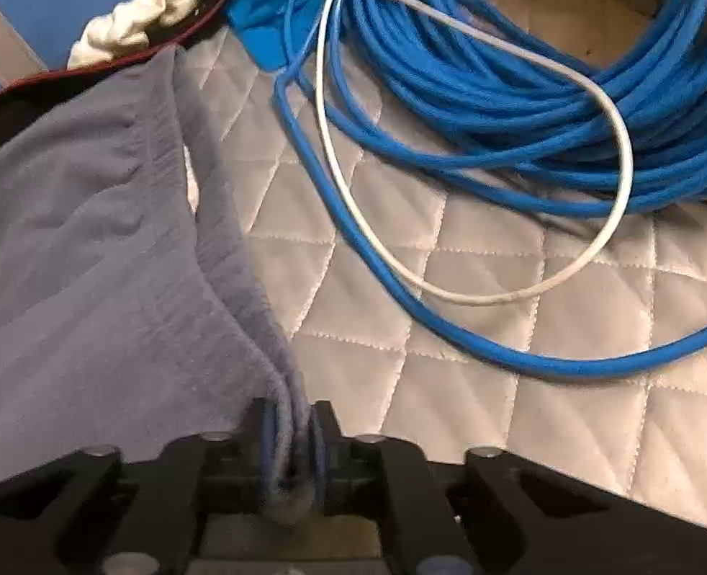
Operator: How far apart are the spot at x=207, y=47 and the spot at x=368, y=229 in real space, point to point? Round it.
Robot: I'd say 21 cm.
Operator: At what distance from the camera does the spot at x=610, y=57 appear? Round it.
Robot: It's roughly 22 cm from the lens.
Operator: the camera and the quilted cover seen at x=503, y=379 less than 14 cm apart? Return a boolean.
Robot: False
